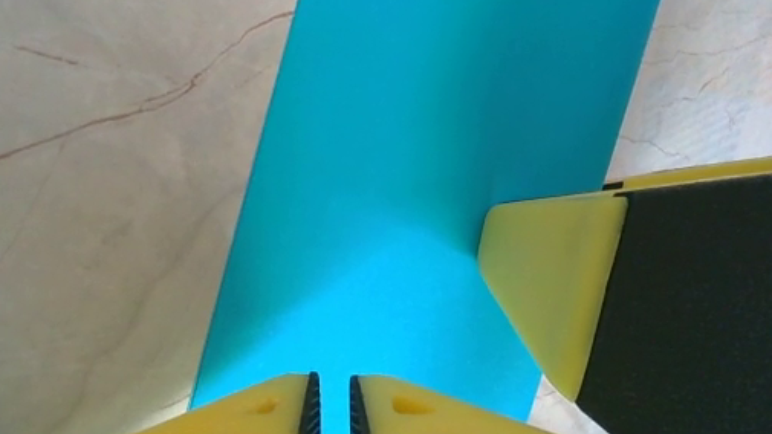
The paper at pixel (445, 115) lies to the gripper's right.
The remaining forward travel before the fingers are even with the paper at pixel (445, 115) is 4.4 centimetres.
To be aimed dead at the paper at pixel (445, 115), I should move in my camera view up.
